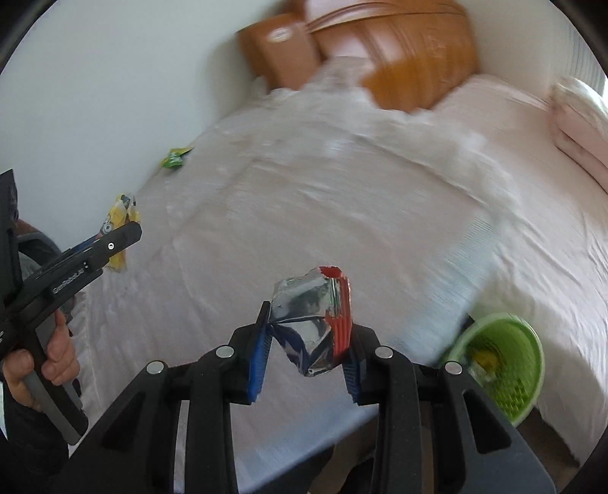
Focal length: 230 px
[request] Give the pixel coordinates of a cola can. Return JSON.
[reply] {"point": null}
[request] Point to a green wrapper, then give the depth in cm. Return JSON.
[reply] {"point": [175, 157], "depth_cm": 42.5}
